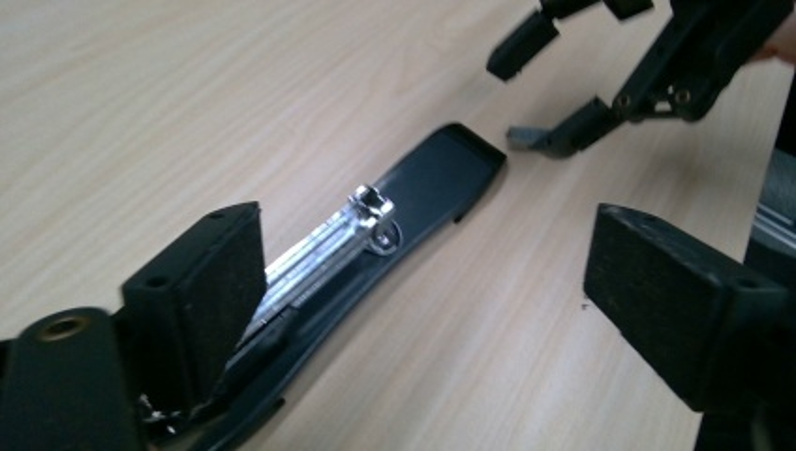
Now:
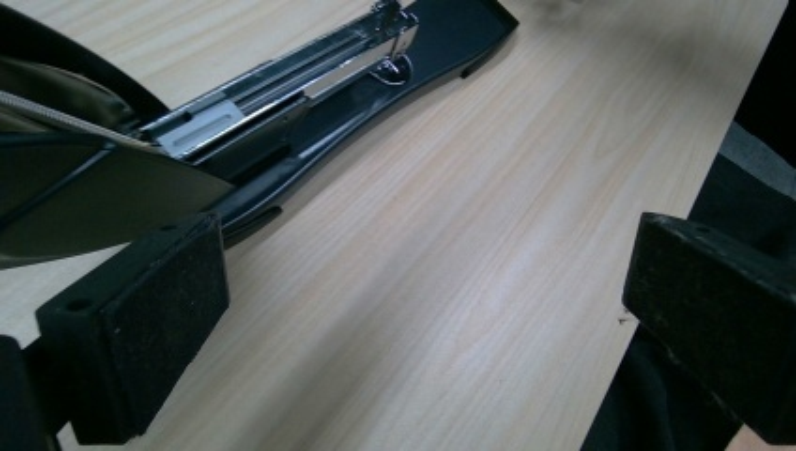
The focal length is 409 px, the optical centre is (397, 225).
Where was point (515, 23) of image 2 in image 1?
[501, 157]
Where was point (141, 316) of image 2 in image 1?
on the gripper
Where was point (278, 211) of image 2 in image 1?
[282, 403]
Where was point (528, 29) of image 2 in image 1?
[518, 157]
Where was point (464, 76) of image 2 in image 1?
[457, 220]
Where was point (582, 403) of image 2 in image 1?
out of view
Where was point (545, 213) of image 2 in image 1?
[557, 359]
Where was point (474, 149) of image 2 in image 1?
[473, 299]
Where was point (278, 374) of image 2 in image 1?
out of view
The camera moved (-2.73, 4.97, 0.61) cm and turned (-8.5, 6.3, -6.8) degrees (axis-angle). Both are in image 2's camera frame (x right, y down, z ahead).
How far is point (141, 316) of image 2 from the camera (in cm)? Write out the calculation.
In image 1: it moves with the camera, so can't triangulate
Depth ≈ 6.4 cm
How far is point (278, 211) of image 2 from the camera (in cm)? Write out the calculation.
In image 1: (282, 403)
Lens distortion: small
With the camera's turn undone = (282, 403) rotated by (8.5, -6.3, 6.8) degrees = (222, 323)
Disparity in y = 323 - 211 = 112 px
Pixels from centre = 323 - 225 = 98 px
Depth = (focal length * move down - pixels from centre * move ahead) / disparity = (409 * 4.97 - 98 * 0.61) / 112 = (2032.73 - 59.78) / 112 = 1972.95 / 112 = 17.6 cm
